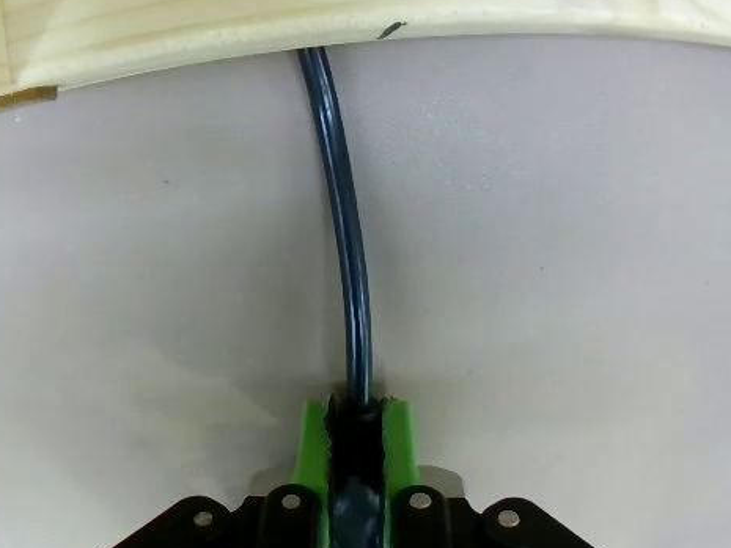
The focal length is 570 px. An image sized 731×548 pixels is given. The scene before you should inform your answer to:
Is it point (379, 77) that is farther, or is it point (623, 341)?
point (623, 341)

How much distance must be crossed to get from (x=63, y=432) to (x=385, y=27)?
15.6 centimetres

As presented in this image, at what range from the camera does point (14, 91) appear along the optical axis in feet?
0.227

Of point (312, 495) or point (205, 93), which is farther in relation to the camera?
point (205, 93)

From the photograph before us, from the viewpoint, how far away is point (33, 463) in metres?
0.162

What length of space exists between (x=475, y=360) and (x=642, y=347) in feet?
0.189

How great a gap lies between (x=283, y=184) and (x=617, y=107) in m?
0.095

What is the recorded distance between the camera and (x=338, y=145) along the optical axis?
0.454 ft

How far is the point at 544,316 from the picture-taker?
16.2cm

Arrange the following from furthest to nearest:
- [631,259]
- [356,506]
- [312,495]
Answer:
[631,259] > [356,506] > [312,495]

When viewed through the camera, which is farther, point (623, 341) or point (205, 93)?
point (623, 341)

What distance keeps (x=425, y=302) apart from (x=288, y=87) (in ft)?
0.224

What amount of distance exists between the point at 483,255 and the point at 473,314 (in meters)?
0.017

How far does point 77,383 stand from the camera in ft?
0.508

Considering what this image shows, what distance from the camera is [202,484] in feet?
0.553

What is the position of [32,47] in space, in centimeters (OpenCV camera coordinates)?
(-4.6, -3.2, 6.5)

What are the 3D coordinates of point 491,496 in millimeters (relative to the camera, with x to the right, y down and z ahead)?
(43, 75, 180)

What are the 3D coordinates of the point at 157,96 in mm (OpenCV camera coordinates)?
(-52, -45, 134)

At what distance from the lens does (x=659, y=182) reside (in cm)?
15.3

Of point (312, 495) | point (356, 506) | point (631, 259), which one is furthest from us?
point (631, 259)

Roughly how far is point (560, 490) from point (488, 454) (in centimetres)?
3.5

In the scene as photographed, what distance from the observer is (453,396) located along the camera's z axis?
0.167 metres

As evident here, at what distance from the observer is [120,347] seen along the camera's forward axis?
6.02 inches
